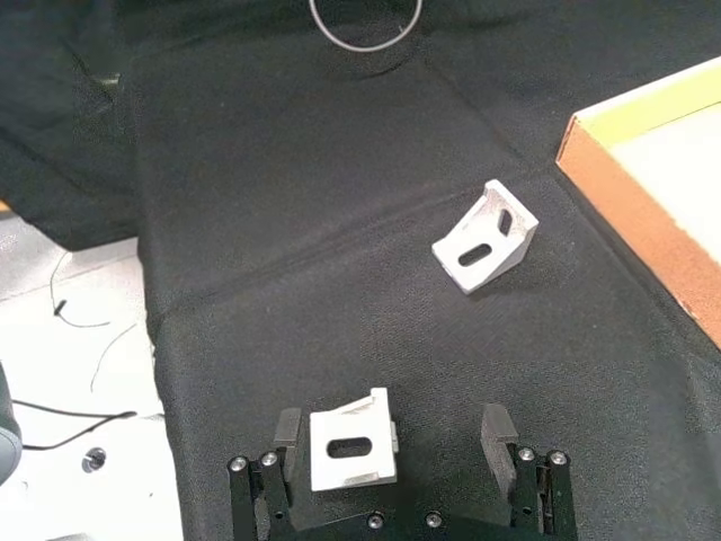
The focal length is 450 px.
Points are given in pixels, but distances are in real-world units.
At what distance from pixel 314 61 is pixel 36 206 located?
100.1 cm

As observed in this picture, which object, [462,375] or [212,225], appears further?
[212,225]

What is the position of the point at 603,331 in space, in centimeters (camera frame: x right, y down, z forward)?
(12.9, 3.2, 23.4)

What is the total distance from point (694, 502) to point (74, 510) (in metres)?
1.011

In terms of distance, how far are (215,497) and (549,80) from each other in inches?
13.89

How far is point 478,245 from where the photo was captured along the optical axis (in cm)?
25.9

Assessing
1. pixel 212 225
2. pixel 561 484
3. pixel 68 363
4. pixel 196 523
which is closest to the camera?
pixel 561 484

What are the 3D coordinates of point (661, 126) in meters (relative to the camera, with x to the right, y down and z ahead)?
(0.206, -0.098, 0.299)

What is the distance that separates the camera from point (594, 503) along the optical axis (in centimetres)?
19.6

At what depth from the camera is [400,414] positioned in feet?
0.728

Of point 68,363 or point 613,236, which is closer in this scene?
point 613,236

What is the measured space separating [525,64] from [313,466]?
1.068 ft

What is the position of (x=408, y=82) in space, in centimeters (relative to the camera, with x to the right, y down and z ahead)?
(3.8, -14.7, 34.3)

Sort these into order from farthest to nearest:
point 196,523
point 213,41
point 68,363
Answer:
1. point 68,363
2. point 213,41
3. point 196,523

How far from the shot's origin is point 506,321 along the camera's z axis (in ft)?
0.791

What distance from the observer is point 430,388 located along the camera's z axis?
0.227 meters

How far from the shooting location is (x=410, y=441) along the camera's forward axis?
21.5 cm

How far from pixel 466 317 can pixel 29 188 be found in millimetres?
1133

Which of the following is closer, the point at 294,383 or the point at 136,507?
the point at 294,383

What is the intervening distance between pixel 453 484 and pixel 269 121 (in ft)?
0.893

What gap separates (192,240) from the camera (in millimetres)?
285

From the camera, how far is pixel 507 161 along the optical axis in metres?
0.297

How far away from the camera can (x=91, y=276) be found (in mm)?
1100
